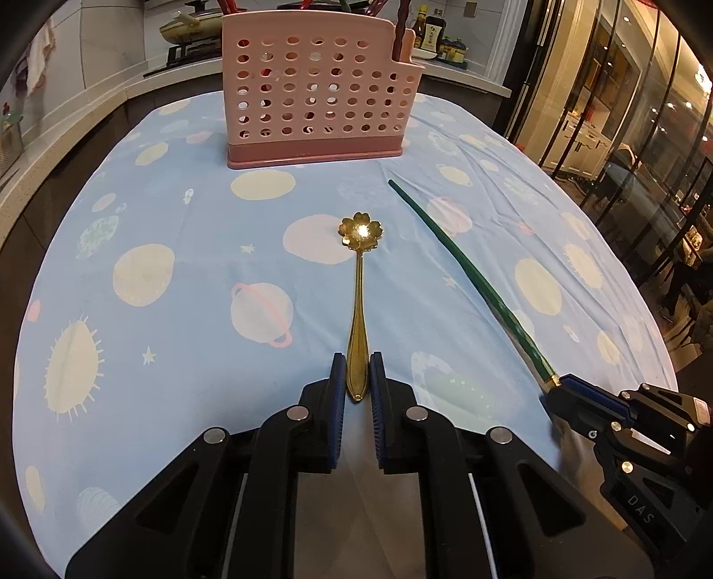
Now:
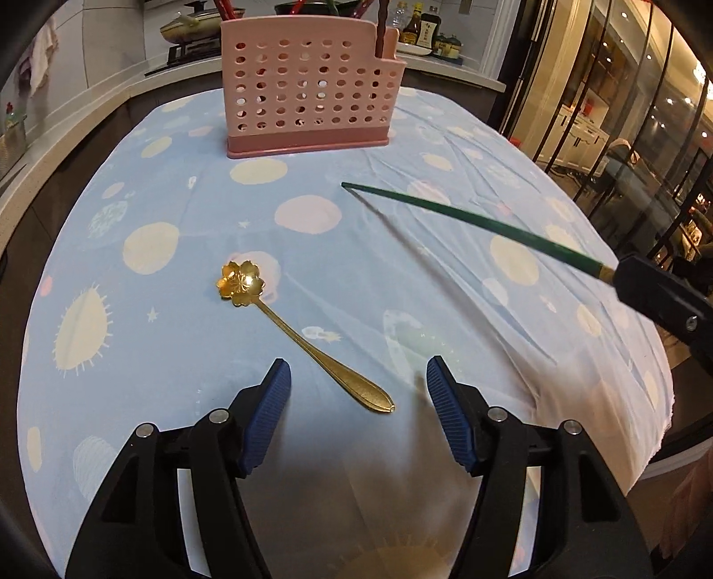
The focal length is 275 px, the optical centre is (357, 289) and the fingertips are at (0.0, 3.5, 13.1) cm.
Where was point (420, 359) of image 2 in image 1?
[449, 408]
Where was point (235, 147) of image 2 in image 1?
[237, 156]
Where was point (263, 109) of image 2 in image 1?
[267, 115]
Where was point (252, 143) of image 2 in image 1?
[255, 152]
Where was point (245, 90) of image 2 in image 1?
[248, 93]
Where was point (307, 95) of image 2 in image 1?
[316, 100]
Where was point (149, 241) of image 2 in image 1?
[141, 266]
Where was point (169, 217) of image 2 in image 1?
[164, 237]
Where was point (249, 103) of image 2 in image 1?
[252, 107]
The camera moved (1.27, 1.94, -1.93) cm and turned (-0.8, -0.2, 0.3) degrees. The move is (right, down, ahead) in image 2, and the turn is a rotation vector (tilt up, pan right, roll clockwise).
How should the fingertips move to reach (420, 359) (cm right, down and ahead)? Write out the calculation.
Match in image 1: (449, 408)
Lens distortion: too large to triangulate
Estimated depth ≈ 14.2 cm
Right of the camera ≈ 3.4 cm
Down from the camera ≈ 3.8 cm
From the fingertips = (right, down, depth) - fingertips = (3.4, 3.8, 14.2) - (0.0, 3.5, 13.1) = (3.4, 0.3, 1.1) cm
If I closed now, would that point be between the fingertips? maybe
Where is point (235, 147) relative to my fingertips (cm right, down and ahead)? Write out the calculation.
Match in image 1: (237, 156)
Lens distortion: too large to triangulate
Estimated depth ≈ 23.0 cm
Right of the camera ≈ -12.2 cm
Down from the camera ≈ -14.3 cm
From the fingertips = (right, down, depth) - fingertips = (-12.2, -14.3, 23.0) - (0.0, 3.5, 13.1) = (-12.2, -17.8, 9.9) cm
If I closed now, would that point be between the fingertips? no
